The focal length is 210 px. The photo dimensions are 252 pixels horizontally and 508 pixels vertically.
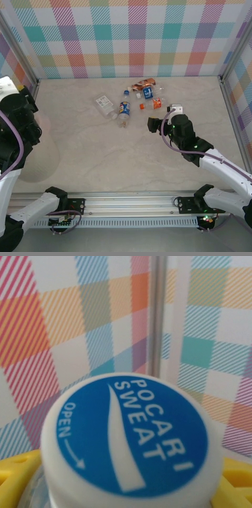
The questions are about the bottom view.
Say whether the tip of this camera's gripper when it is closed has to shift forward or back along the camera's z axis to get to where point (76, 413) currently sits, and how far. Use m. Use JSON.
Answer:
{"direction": "back", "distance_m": 0.023}

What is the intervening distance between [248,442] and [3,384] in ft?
2.27

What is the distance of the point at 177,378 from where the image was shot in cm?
69.3

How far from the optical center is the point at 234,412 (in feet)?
2.09

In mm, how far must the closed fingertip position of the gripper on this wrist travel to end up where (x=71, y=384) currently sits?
332

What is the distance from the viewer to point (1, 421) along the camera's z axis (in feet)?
0.98

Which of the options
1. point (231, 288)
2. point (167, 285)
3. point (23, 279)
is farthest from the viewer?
point (167, 285)

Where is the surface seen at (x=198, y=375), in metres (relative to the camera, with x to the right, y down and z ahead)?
(0.221, -0.020, 0.647)

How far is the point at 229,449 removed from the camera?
69.0cm

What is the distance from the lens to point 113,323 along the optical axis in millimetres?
469

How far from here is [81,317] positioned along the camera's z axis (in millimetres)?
379

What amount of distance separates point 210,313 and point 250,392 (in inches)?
9.60

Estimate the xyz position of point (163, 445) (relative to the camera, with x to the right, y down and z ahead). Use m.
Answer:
(0.011, 0.019, 0.061)

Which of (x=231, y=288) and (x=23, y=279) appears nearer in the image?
(x=23, y=279)

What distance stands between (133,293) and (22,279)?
29.7 centimetres

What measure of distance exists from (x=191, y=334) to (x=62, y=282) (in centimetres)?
40.3

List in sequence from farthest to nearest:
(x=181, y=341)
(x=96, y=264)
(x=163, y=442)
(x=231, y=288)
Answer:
(x=181, y=341), (x=231, y=288), (x=96, y=264), (x=163, y=442)

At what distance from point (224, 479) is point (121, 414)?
3.7cm

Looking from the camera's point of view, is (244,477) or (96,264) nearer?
(244,477)

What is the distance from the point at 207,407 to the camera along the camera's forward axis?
0.68 metres

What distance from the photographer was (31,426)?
1.147 feet

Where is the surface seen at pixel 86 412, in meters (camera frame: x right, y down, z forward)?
(-0.014, 0.010, 0.070)

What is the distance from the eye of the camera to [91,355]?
43.5 cm

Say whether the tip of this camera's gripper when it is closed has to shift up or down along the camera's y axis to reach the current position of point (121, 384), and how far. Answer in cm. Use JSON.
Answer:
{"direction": "up", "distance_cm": 3.5}

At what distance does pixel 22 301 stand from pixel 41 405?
6.83 inches

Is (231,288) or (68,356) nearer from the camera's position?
(68,356)

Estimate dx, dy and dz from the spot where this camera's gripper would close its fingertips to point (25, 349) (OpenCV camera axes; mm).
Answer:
(-147, -85, 208)
